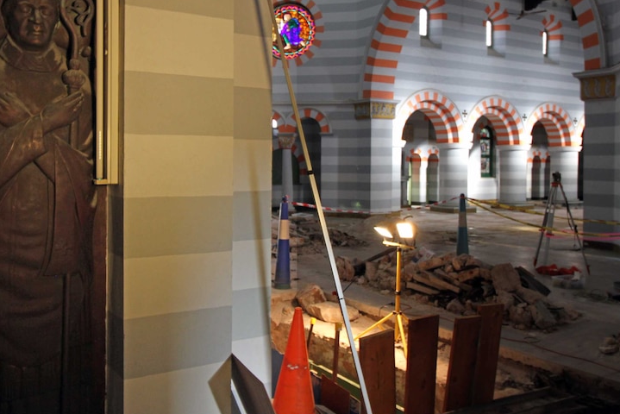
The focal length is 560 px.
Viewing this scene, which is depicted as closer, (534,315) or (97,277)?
(97,277)

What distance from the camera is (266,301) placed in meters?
2.70

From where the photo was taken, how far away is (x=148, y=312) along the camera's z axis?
2265 mm

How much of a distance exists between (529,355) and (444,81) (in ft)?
43.5

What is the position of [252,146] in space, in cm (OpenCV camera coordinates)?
(-27, -28, 261)

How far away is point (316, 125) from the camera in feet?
55.7

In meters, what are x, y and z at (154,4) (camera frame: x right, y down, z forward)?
(-0.63, -0.82, 2.22)

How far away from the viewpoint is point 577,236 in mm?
8465

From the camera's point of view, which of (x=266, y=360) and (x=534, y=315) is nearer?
(x=266, y=360)

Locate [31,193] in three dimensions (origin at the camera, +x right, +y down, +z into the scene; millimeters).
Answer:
(-1051, -50, 2071)

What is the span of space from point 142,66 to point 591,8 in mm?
9810

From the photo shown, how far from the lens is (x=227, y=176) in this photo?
2439mm

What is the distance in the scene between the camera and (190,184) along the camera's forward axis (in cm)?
233

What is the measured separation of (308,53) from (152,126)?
43.9 feet

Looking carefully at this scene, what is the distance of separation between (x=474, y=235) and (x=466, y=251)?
12.7 ft

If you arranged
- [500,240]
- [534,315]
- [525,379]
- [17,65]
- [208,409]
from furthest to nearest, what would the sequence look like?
1. [500,240]
2. [534,315]
3. [525,379]
4. [208,409]
5. [17,65]

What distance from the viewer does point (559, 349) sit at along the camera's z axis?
4.73m

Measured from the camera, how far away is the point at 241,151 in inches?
101

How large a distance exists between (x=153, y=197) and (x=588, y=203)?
32.0 feet

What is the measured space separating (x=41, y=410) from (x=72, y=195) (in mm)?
848

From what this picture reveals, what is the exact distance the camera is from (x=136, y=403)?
2.26 m

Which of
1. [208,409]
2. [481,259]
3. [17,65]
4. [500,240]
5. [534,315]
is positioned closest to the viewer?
[17,65]

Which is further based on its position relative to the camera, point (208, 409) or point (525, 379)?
point (525, 379)
